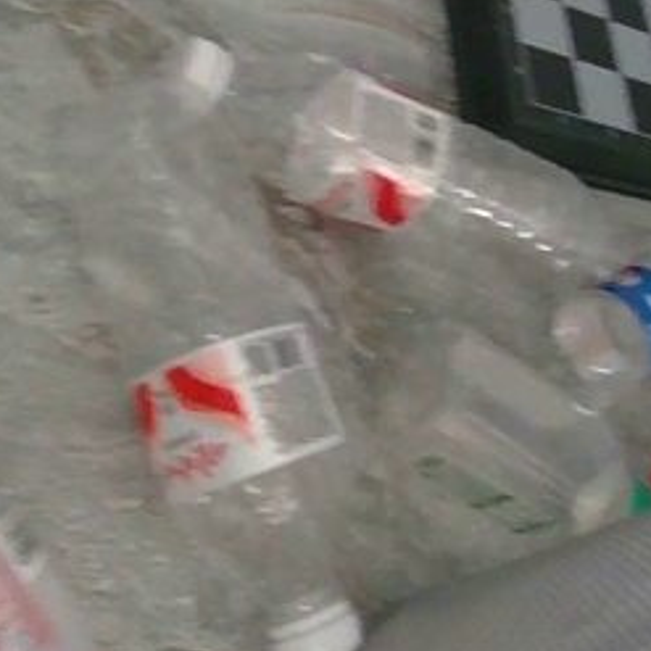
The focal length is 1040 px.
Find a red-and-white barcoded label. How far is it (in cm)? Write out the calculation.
Pixel: (235, 409)
Edges: (148, 443), (320, 376)
Apparent size = √((320 - 148)² + (443 - 376)²) = 185 px
Real size ≈ 6.7 cm
Depth = focal length × real size / apparent size = 1040 × 6.7 / 185 = 37.7 cm
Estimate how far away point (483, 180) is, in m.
0.492
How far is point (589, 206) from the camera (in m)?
0.537
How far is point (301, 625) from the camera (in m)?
0.368
